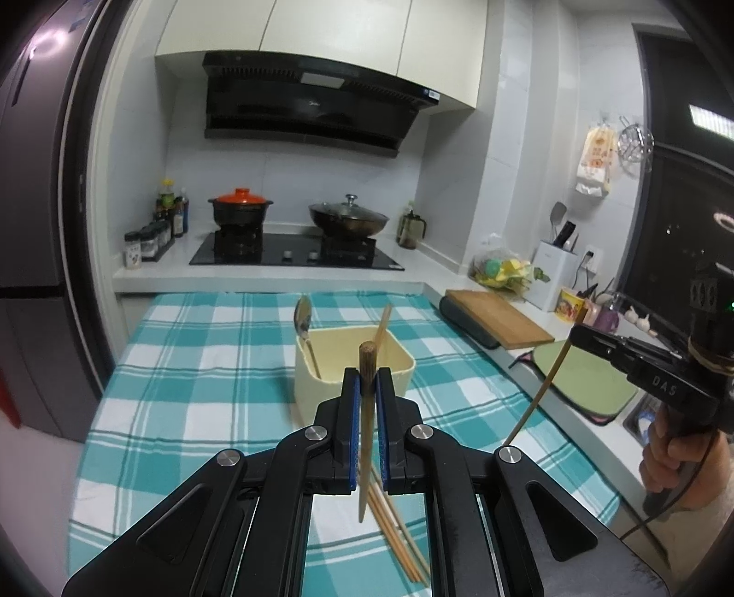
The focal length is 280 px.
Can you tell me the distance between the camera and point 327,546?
237mm

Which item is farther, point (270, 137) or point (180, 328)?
point (270, 137)

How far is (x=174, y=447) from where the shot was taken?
0.989 feet

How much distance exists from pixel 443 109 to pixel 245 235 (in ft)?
3.468

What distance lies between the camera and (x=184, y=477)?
26.6cm

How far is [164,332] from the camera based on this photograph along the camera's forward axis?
20.99 inches

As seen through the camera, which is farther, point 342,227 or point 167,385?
point 342,227

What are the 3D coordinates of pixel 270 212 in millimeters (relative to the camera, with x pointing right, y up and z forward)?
(-453, 404, 1242)

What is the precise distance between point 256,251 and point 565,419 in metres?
1.026

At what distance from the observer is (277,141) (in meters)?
1.099

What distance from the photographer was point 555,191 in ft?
2.995

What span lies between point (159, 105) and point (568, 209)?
1.706m

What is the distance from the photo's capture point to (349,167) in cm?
126.9

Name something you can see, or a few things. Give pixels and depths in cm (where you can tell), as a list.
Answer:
- wooden chopstick (366, 413)
- cream utensil box (330, 389): 34.9 cm
- metal spoon (303, 316): 41.6 cm

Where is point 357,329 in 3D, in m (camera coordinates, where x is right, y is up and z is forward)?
(-0.016, -0.053, 0.484)

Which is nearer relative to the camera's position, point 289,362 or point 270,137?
point 289,362

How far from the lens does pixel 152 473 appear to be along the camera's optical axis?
24.9cm

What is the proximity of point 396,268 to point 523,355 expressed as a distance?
56.6 centimetres
